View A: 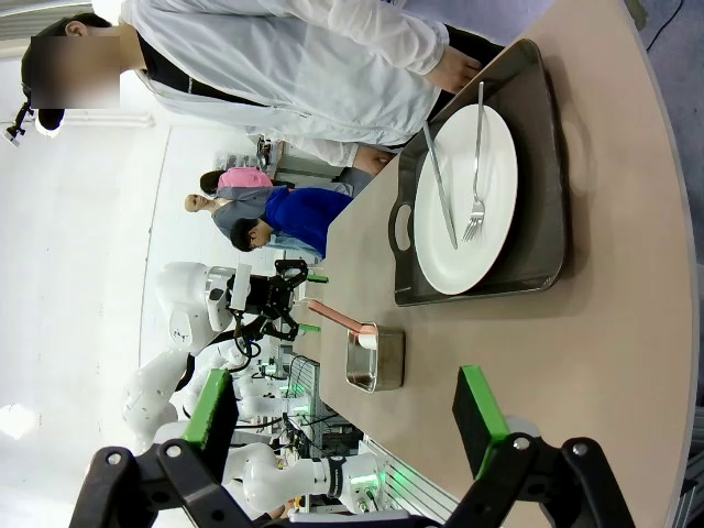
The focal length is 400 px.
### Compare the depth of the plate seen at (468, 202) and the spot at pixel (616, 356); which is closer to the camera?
Between the plate seen at (468, 202) and the spot at pixel (616, 356), the one that comes first in depth is the spot at pixel (616, 356).

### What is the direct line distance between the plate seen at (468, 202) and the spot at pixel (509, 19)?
Measured point to point, the plate seen at (468, 202) and the spot at pixel (509, 19) are 71.7in apart.

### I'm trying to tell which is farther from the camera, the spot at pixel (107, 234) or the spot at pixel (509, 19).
Of the spot at pixel (107, 234) and the spot at pixel (509, 19), the more distant from the viewpoint is the spot at pixel (107, 234).

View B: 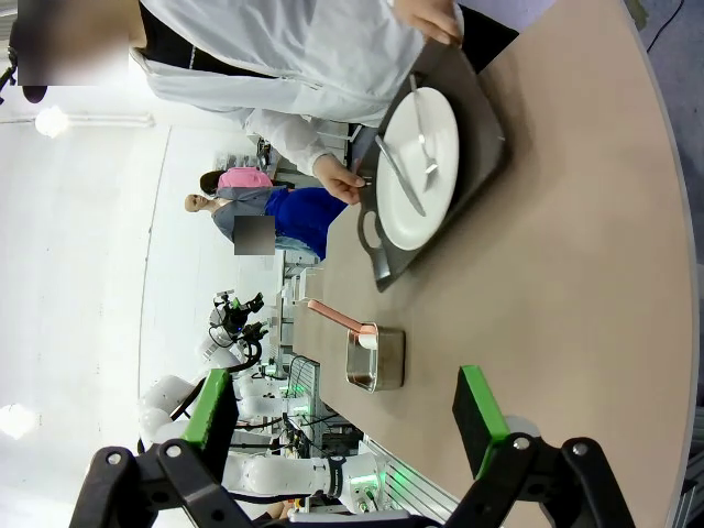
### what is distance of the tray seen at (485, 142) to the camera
The tray seen at (485, 142) has a depth from the camera of 18.2in.

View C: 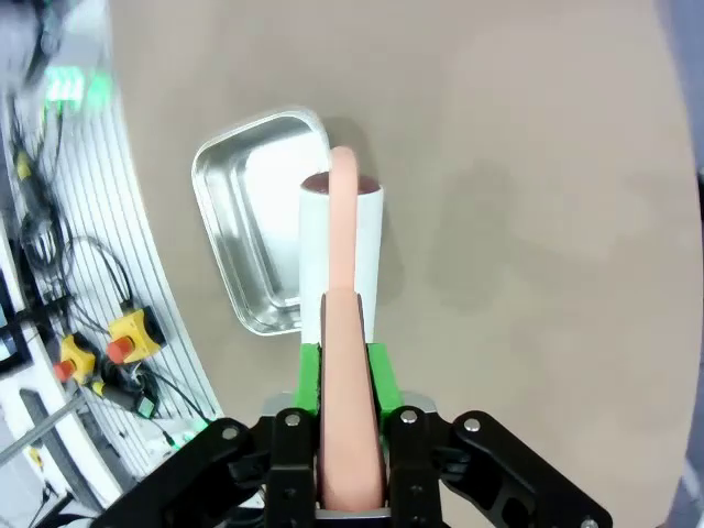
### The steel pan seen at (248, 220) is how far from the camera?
The camera is separated from the steel pan seen at (248, 220) by 15.6in.

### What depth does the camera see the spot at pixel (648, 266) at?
Relative to the camera, the spot at pixel (648, 266) sits at a depth of 12.6in.

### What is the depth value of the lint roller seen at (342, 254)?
The camera's distance to the lint roller seen at (342, 254) comes out to 7.0in.

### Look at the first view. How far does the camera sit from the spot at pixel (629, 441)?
Along the camera's viewing axis, the spot at pixel (629, 441) is 9.7in out.

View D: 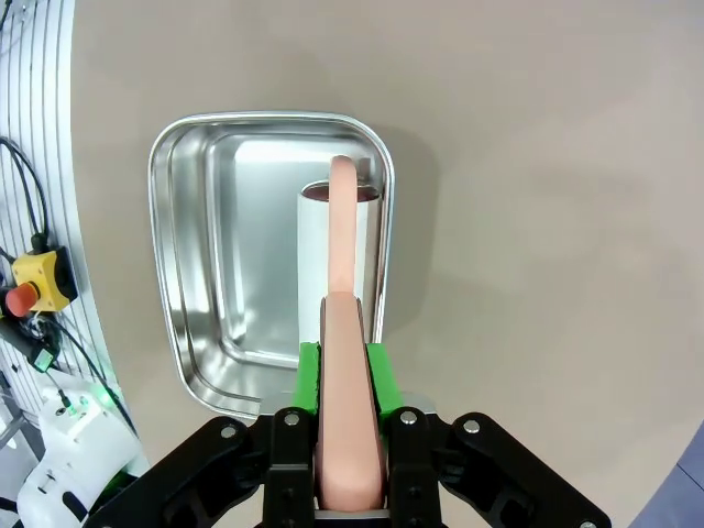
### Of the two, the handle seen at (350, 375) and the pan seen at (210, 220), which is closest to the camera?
For the handle seen at (350, 375) versus the pan seen at (210, 220), closer to the camera is the handle.

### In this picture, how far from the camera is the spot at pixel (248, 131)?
The distance from the camera to the spot at pixel (248, 131) is 8.8in.

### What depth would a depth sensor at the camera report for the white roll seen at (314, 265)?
The picture puts the white roll seen at (314, 265) at a depth of 8.1in.

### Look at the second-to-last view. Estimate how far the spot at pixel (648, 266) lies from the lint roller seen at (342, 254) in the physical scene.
Going straight from the lint roller seen at (342, 254) to the spot at pixel (648, 266) covers 13.0in.

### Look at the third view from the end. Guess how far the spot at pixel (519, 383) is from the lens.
The camera is separated from the spot at pixel (519, 383) by 15.6in.

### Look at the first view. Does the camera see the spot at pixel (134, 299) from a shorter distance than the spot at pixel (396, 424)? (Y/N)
N.

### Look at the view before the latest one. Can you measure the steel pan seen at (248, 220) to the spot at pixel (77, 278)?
The Euclidean distance from the steel pan seen at (248, 220) to the spot at pixel (77, 278) measures 21.0in.

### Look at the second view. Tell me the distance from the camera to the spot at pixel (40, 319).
The camera sees the spot at pixel (40, 319) at a depth of 154.9in.

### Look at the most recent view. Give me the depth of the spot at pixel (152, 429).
The distance between the lens and the spot at pixel (152, 429) is 13.7in.

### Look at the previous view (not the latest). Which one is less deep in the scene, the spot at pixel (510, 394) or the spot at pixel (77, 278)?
The nearer to the camera, of the spot at pixel (510, 394) and the spot at pixel (77, 278), is the spot at pixel (510, 394).

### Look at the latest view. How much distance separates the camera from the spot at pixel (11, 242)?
Looking through the camera, the spot at pixel (11, 242) is about 18.4in away.

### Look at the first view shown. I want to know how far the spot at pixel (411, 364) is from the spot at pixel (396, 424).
The actual distance between the spot at pixel (411, 364) and the spot at pixel (396, 424) is close to 5.0in.

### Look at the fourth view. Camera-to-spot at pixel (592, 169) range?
Relative to the camera, the spot at pixel (592, 169) sits at a depth of 8.4in.

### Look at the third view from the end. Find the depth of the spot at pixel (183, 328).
The camera's distance to the spot at pixel (183, 328) comes out to 185.8in.

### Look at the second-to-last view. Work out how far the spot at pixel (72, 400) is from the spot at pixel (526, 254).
The distance separating the spot at pixel (72, 400) and the spot at pixel (526, 254) is roughly 38.1in.

